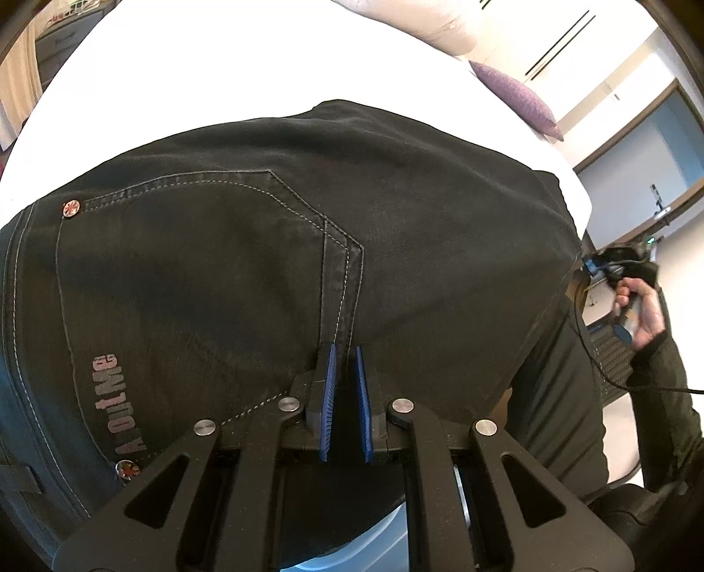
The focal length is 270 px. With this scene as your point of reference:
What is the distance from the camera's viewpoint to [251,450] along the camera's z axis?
0.199 feet

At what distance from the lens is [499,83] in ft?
2.14

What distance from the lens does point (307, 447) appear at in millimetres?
69

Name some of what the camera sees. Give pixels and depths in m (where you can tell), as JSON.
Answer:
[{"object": "purple pillow", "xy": [519, 94], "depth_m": 0.626}, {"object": "white pillow", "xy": [418, 26]}, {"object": "dark pants", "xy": [263, 264]}, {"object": "white bed", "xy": [263, 57]}]

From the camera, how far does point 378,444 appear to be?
0.07m

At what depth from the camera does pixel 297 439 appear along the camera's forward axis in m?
0.07
